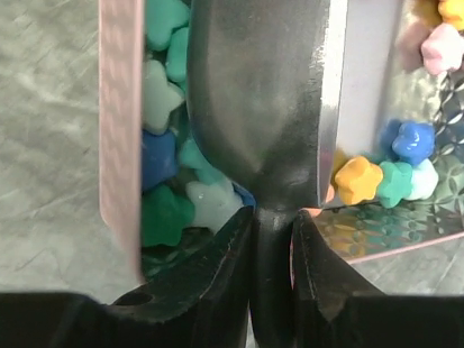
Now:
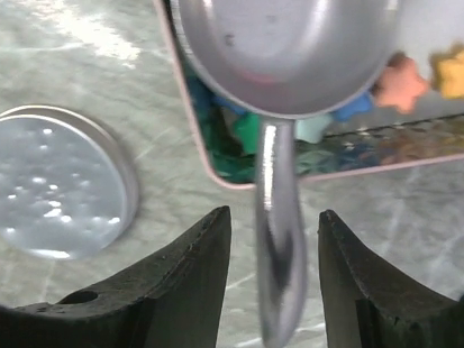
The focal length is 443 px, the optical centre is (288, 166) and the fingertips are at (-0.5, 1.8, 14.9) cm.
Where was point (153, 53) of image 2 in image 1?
[21, 80]
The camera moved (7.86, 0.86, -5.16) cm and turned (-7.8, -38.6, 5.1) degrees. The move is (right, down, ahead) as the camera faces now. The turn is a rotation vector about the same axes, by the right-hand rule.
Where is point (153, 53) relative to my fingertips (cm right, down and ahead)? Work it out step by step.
Match in image 1: (21, 80)
Lens distortion: small
Corrected for the turn = (21, 80) rotated by (7.8, 38.6, -5.1) degrees = (336, 40)
Shift in x = 336 - 153 = 183 px
Pixels from centre = 336 - 288 = 48 px
Depth = (focal length · move right - pixels from centre · move ahead) / shift = (443 · 7.86 - 48 · (-5.16)) / 183 = (3481.98 - (-247.68)) / 183 = 3729.66 / 183 = 20.4 cm
Right of the camera = (x - centre x) · depth / focal length = (153 - 288) · 20.4 / 443 = -6.2 cm
Down from the camera = (y - centre y) · depth / focal length = (53 - 166) · 20.4 / 443 = -5.2 cm
Offset = (right, down, depth) - fingertips = (-6.2, -5.2, 20.4) - (-0.5, 1.8, 14.9) = (-5.7, -7.0, 5.5) cm
Between the fingers? no
